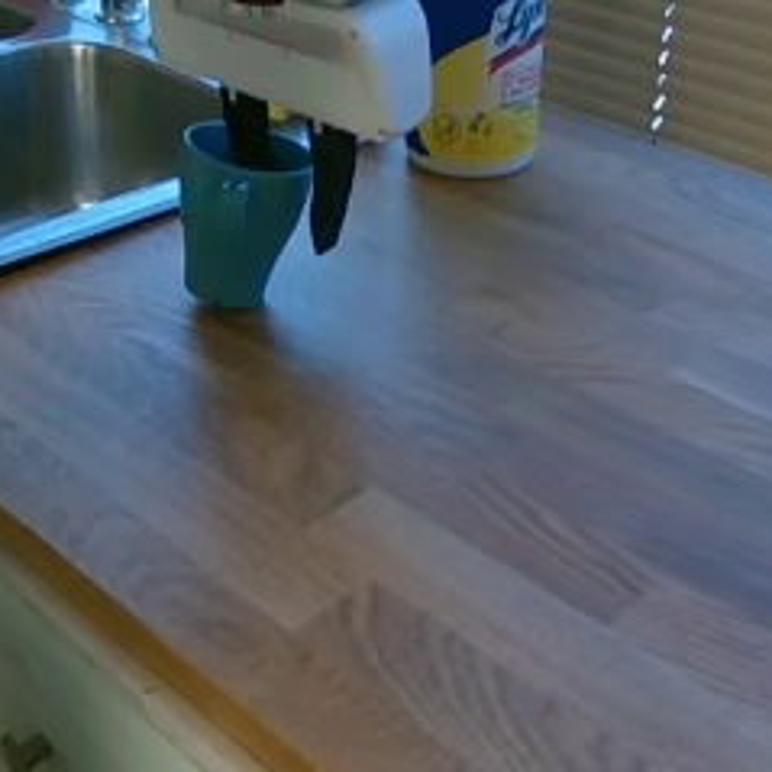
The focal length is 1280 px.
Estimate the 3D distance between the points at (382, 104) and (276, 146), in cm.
14.2
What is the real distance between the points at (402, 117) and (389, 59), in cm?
3.3
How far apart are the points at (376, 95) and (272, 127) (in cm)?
13.5
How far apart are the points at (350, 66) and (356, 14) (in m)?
0.04
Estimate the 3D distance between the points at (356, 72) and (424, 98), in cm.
3.9
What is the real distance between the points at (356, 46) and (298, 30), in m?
0.05
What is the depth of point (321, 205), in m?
0.75
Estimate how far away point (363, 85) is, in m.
0.67
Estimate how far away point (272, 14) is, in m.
0.70
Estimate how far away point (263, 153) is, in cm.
78.1
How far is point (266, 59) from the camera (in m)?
0.71
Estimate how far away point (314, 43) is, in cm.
68.4
